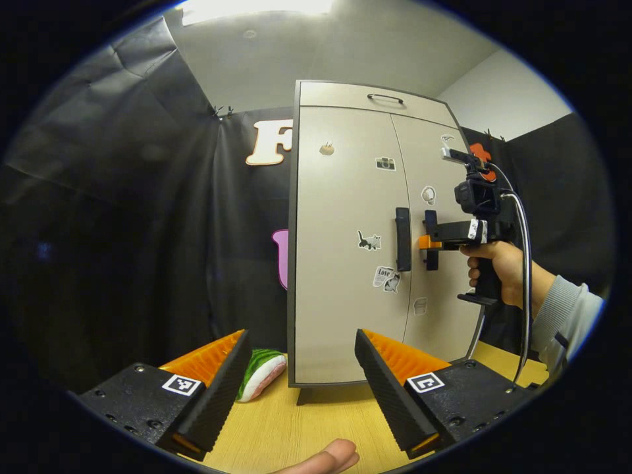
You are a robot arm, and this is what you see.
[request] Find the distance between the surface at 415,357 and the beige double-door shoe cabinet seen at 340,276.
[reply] ~30.7 cm
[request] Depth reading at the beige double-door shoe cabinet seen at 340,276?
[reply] The depth is 39.9 cm.
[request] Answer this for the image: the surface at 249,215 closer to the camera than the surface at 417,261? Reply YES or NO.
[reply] NO
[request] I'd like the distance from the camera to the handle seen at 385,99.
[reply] Somewhere near 45.1 cm.
